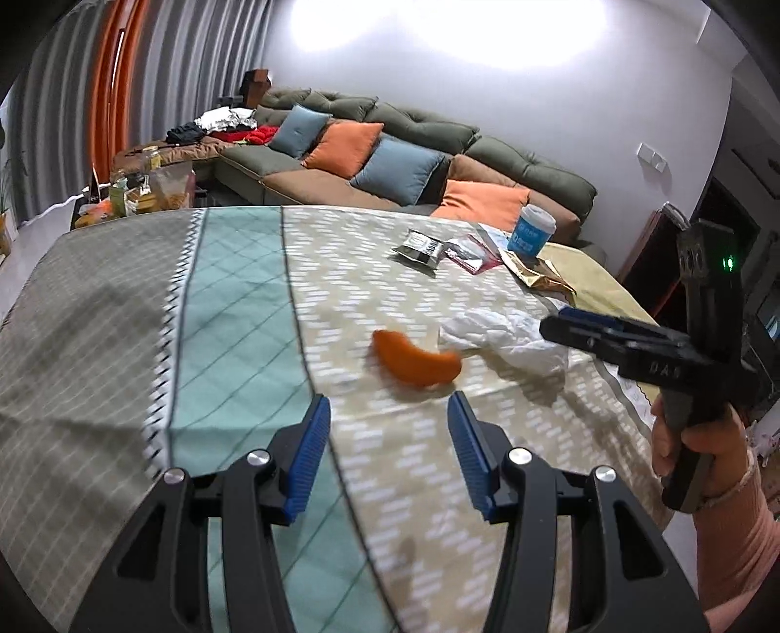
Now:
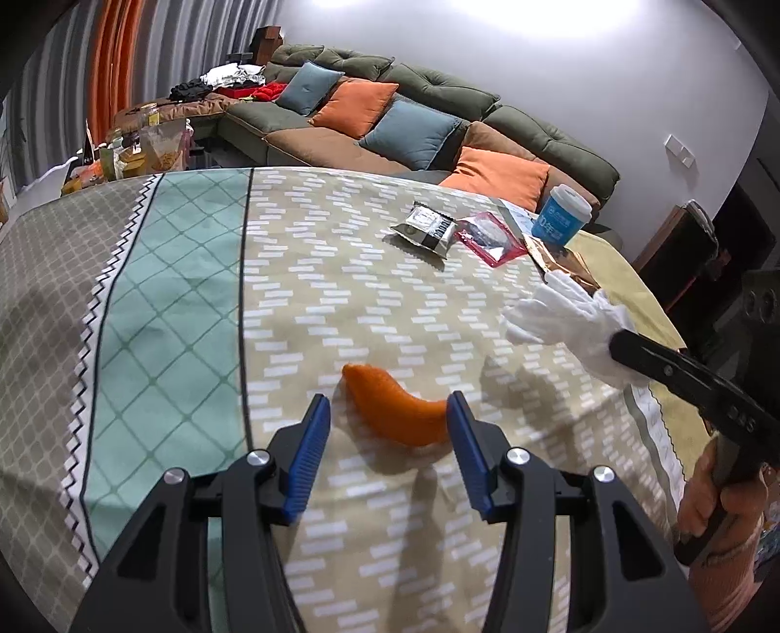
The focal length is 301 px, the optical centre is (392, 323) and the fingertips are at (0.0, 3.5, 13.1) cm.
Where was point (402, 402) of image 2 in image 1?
[415, 352]
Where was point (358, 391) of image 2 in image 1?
[384, 346]
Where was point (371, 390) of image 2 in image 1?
[394, 343]
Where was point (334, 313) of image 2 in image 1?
[359, 304]
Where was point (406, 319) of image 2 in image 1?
[410, 308]
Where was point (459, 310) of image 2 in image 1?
[449, 304]
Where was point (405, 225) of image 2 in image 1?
[403, 246]
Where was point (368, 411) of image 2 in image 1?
[391, 359]
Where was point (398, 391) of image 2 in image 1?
[412, 345]
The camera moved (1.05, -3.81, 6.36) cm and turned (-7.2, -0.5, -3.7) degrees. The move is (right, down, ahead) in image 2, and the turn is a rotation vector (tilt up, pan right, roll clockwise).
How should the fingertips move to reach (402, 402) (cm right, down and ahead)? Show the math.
Same point in image 1: (415, 352)
Lens distortion: small
Corrected for the turn = (415, 352) rotated by (7.2, 0.5, 3.7) degrees = (417, 316)
Parallax in y = 316 - 402 = -86 px
Pixels from centre = 316 - 323 = -7 px
Depth = (focal length * move down - pixels from centre * move ahead) / parallax = (301 * (-3.81) - (-7) * 6.36) / (-86) = (-1146.81 - (-44.52)) / (-86) = -1102.29 / (-86) = 12.8 cm
Right of the camera = (x - centre x) * depth / focal length = (402 - 392) * 12.8 / 301 = 0.4 cm
Down from the camera = (y - centre y) * depth / focal length = (402 - 323) * 12.8 / 301 = 3.4 cm
Offset = (right, down, depth) - fingertips = (0.4, 3.4, 12.8) - (0.0, 3.5, 13.1) = (0.4, -0.1, -0.3) cm
Between the fingers? yes
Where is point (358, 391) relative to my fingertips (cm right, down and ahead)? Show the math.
Same point in image 1: (384, 346)
Lens distortion: small
Corrected for the turn = (384, 346) rotated by (7.2, 0.5, 3.7) degrees = (386, 308)
Parallax in y = 308 - 391 = -83 px
Pixels from centre = 308 - 323 = -15 px
Depth = (focal length * move down - pixels from centre * move ahead) / parallax = (301 * (-3.81) - (-15) * 6.36) / (-83) = (-1146.81 - (-95.4)) / (-83) = -1051.41 / (-83) = 12.7 cm
Right of the camera = (x - centre x) * depth / focal length = (358 - 392) * 12.7 / 301 = -1.4 cm
Down from the camera = (y - centre y) * depth / focal length = (391 - 323) * 12.7 / 301 = 2.9 cm
Offset = (right, down, depth) - fingertips = (-1.4, 2.9, 12.7) - (0.0, 3.5, 13.1) = (-1.4, -0.6, -0.4) cm
Between the fingers? yes
